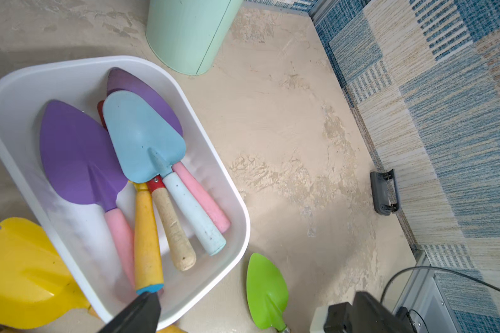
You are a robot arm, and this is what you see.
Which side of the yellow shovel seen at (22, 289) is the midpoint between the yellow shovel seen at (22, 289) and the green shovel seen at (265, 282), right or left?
Right
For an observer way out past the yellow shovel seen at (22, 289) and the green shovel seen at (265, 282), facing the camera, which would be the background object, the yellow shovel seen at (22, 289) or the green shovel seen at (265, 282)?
The yellow shovel
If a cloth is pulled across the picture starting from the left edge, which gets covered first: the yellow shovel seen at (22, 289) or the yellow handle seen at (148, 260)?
The yellow shovel
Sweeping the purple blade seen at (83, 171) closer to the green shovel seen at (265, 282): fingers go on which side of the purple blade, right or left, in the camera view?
Left
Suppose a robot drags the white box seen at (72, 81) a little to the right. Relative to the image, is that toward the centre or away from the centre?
Toward the centre
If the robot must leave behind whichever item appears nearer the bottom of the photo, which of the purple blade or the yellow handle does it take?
The purple blade
